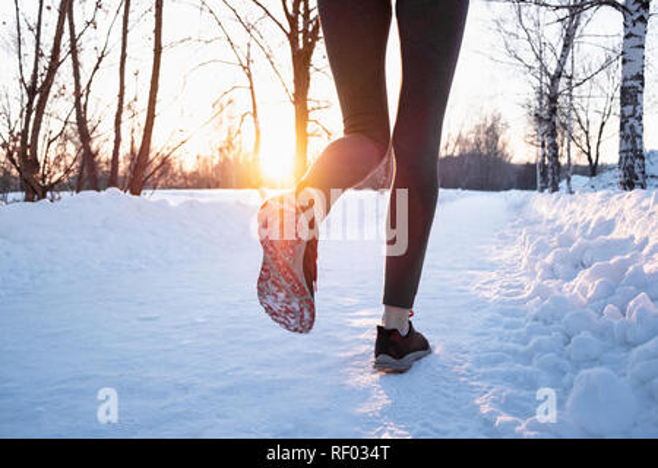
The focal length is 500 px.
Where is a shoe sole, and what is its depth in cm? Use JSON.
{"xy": [284, 281], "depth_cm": 100.2}
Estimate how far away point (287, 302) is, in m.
1.009
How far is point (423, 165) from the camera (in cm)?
108.6
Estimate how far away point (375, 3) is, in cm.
106.7
